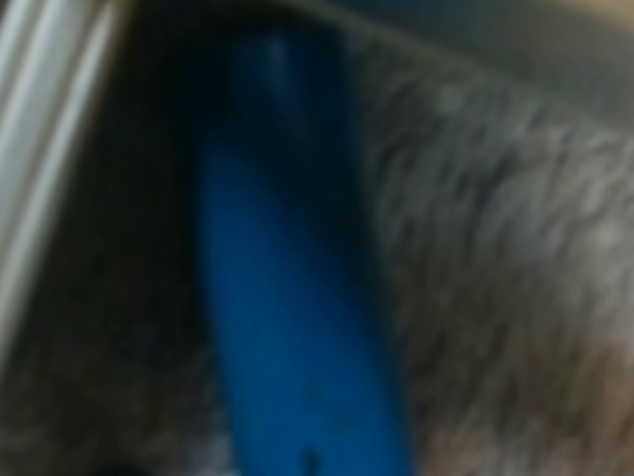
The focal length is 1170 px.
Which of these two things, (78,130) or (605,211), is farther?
(605,211)

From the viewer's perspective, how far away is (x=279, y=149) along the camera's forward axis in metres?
0.111

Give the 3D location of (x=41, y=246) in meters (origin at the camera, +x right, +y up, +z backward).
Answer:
(-0.022, -0.001, -0.096)

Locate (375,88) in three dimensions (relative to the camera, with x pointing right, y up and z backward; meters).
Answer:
(0.006, 0.016, -0.126)

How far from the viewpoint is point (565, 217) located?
5.28 inches

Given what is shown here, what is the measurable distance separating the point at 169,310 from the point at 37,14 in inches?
1.49

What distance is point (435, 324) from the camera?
13.0cm

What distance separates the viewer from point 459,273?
13.1cm

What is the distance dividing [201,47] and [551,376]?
5.5cm

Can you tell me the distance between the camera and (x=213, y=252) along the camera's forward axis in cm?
11.1

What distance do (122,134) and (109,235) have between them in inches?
0.40

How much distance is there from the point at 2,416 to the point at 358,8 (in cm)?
5.4

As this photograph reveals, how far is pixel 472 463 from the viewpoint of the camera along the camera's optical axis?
5.21 inches

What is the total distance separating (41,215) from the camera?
3.73 inches

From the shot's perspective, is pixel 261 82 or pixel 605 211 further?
pixel 605 211

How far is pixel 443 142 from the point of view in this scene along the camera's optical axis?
12.9 centimetres

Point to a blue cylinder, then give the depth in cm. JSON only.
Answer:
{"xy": [300, 409], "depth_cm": 11.1}
